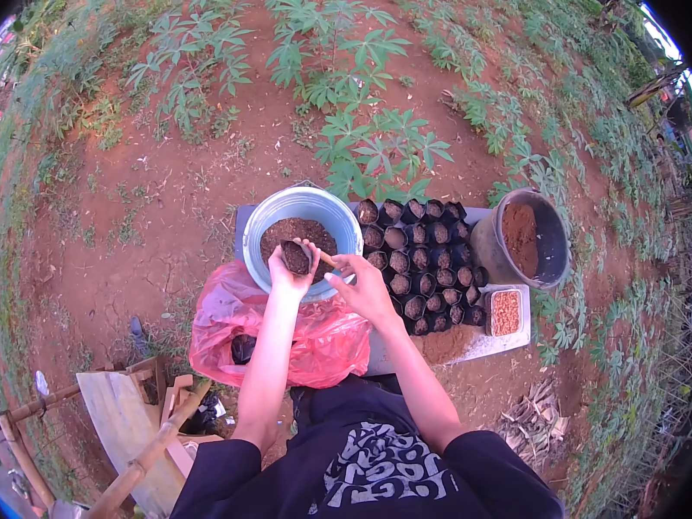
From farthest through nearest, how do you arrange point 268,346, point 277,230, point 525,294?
point 525,294 > point 277,230 > point 268,346

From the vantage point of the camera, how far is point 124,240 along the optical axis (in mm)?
1330

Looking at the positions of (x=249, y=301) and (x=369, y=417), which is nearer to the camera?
(x=369, y=417)

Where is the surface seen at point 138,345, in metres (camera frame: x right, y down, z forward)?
(-1.293, 0.536, 1.218)

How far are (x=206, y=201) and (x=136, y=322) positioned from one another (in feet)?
2.943

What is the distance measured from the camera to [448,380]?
5.032 feet

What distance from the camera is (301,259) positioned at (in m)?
0.478

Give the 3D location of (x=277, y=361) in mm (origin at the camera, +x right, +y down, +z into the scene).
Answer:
(-113, 171, 412)

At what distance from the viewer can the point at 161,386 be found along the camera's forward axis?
108.5cm

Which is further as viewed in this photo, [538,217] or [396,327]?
[538,217]

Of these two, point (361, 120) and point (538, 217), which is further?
point (361, 120)

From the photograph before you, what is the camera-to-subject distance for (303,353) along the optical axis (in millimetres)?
633

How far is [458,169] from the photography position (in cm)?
164.9

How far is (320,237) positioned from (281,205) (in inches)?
5.78

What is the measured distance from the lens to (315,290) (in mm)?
585

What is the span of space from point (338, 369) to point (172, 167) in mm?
1689

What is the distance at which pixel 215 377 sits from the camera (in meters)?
0.508

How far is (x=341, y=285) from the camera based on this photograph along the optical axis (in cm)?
45.0

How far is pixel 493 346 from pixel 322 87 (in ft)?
4.648

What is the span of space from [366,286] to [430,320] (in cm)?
35.2

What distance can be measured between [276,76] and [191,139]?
2.204ft

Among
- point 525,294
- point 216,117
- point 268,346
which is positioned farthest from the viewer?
point 216,117

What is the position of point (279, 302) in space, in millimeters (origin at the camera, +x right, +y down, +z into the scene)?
(-116, 74, 447)
